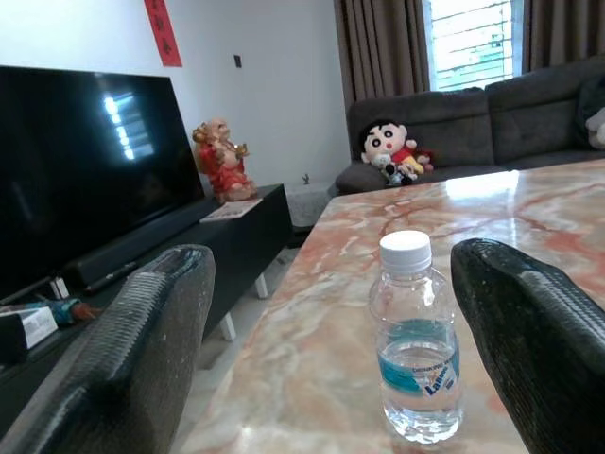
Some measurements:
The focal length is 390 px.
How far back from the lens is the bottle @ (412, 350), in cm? about 21.7 cm
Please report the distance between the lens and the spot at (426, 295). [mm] about 213 mm
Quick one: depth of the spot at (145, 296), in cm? about 6.7 cm
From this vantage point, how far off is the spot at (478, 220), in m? about 0.577 m
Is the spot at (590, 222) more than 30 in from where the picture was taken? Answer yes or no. no
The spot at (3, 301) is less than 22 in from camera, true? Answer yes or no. no
